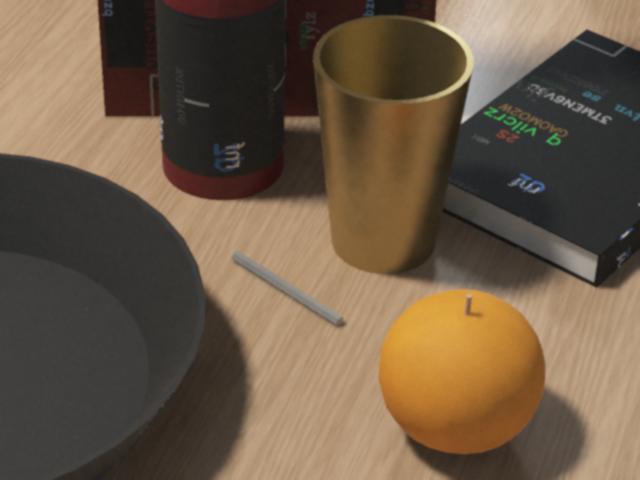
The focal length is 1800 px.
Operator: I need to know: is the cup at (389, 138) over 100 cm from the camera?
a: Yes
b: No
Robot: b
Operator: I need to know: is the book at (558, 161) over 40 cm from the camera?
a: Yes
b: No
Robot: a
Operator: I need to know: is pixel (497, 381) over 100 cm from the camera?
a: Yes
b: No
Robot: b
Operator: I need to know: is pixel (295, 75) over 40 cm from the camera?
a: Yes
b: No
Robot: a
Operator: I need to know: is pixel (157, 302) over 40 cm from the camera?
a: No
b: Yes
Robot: b
